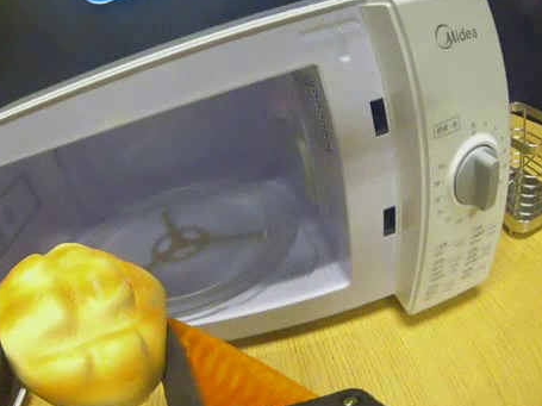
> What depth does the camera see the bread roll located at column 80, row 328 at?
around 104 millimeters
> Where along the depth axis is the spot at pixel column 288, row 279, counting from the camera?
around 287 millimeters
> Give the depth of the spot at pixel column 274, row 342 relative to the camera.
around 279 millimeters
> Estimate the distance between the camera and the spot at pixel column 300, row 344.
around 274 millimeters
> Of the two, the spot at pixel column 62, row 62 and the spot at pixel column 328, row 349, which is closest to the camera?
the spot at pixel column 328, row 349
> Checking: how far is the bread roll located at column 80, row 328 from the spot at pixel column 62, row 62?
around 476 millimeters
